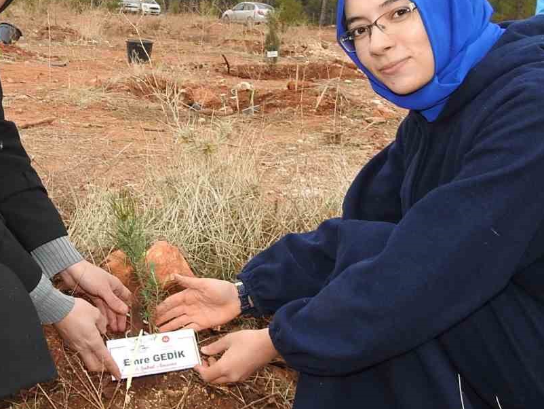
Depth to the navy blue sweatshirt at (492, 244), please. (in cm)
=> 106.3 centimetres.
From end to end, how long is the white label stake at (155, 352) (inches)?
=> 5.7 inches.
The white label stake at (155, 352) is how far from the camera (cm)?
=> 140.0 centimetres.
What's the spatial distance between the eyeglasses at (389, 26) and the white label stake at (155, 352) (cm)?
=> 65.5 centimetres.
